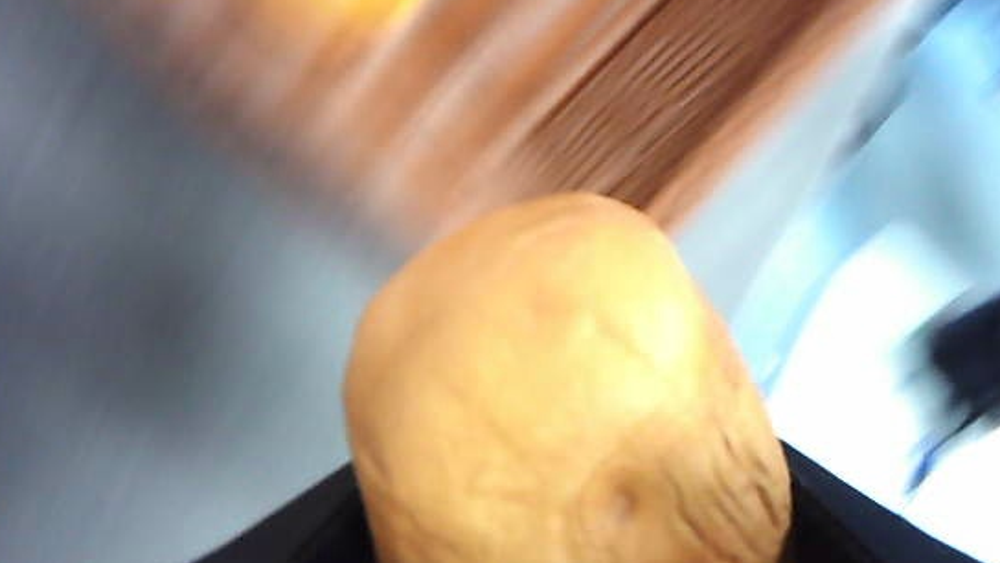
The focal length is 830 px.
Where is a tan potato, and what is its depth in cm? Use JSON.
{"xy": [572, 468], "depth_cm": 8.8}
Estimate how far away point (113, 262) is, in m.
0.284
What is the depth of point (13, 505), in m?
0.250
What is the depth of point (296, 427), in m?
0.294
